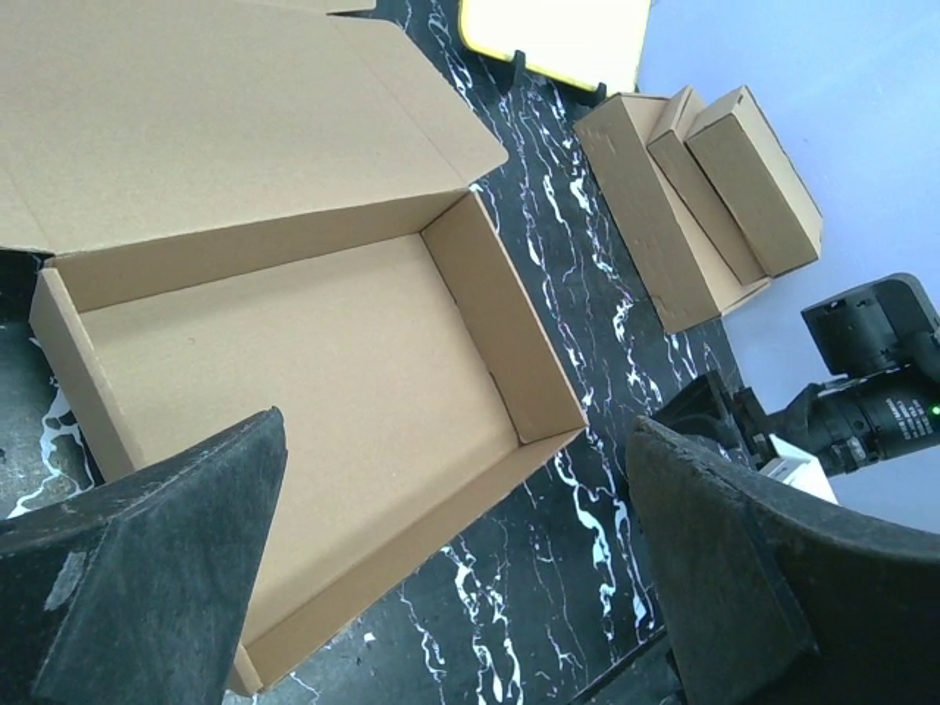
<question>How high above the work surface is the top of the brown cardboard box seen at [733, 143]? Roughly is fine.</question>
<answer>about 6 in</answer>
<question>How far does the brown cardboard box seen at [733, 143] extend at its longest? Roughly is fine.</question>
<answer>about 8 in</answer>
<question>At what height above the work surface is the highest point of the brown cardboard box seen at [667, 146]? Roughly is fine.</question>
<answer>about 4 in</answer>
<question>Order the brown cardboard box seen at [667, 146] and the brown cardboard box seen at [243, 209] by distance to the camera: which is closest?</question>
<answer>the brown cardboard box seen at [243, 209]</answer>
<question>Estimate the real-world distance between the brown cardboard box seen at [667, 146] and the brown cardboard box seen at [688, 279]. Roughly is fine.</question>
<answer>about 6 in</answer>
